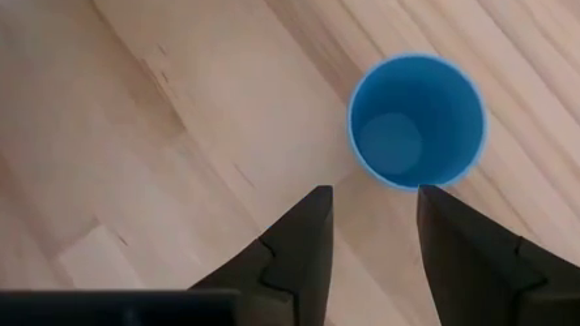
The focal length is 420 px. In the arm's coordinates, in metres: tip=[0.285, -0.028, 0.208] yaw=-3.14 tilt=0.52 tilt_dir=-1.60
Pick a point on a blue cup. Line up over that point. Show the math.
Blue cup: at (417, 120)
Where the gripper would land: (350, 199)
Gap right in the picture ≈ 0.052 m
Gap up in the picture ≈ 0.061 m
Picture right, in the arm's axes = (cos(yaw), sin(yaw)) = (cos(-3.14), sin(-3.14)) = (-1.000, -0.002)
Picture up, in the arm's axes = (-sin(yaw), cos(yaw)) = (0.002, -1.000)
Move = gap right × picture right + gap up × picture up = 0.052 × (-1.000, -0.002) + 0.061 × (0.002, -1.000) = (-0.052, -0.061) m
Goal = tip + move = (0.285, -0.028) + (-0.052, -0.061) = (0.233, -0.089) m
Distance to move = √((-0.052)² + (-0.061)²) = 0.080 m
Lined up before moving (within 0.02 m)? 0.080 ≥ 0.02, so no
